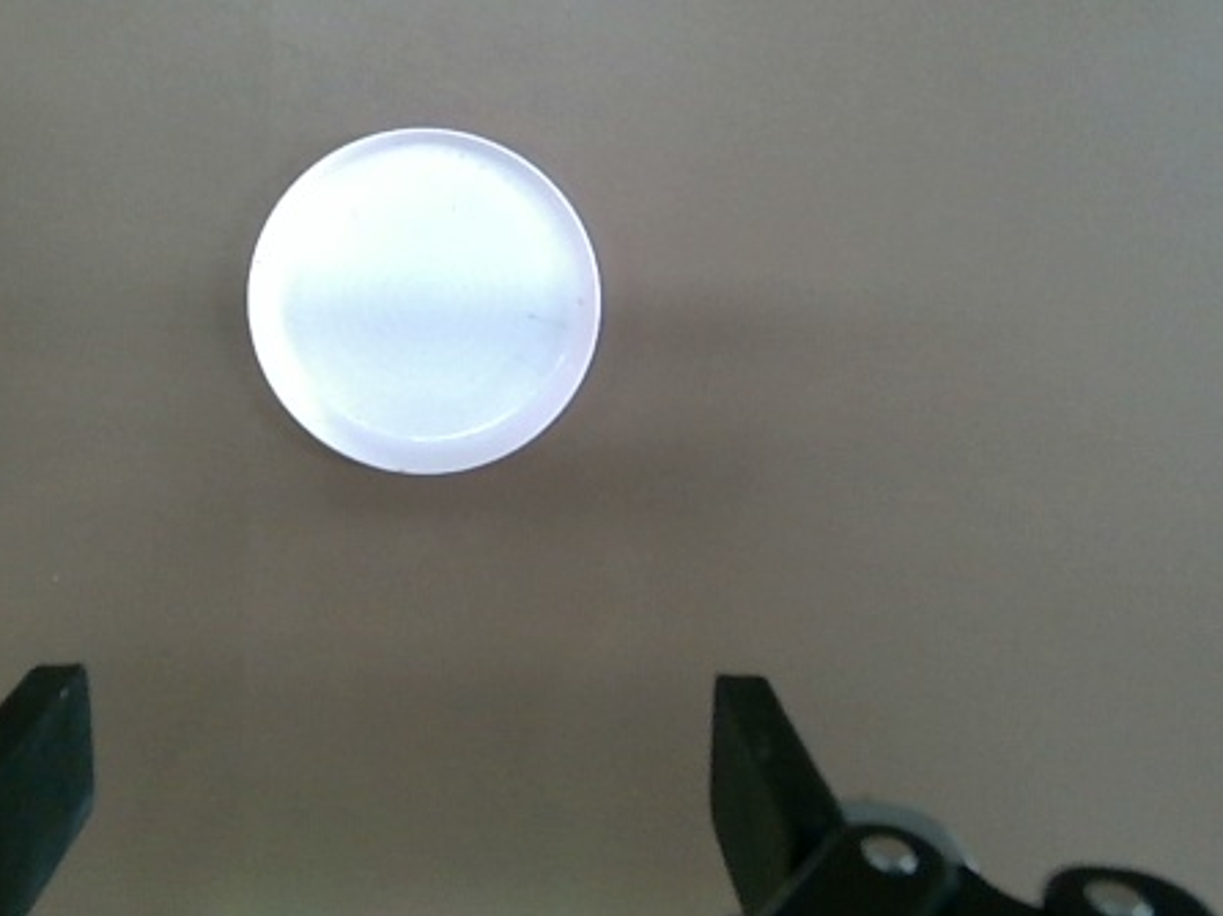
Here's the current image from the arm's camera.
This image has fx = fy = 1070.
Find the true width of the empty pink plate. Answer in centimeters. Format: JSON
Answer: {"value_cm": 18.7}
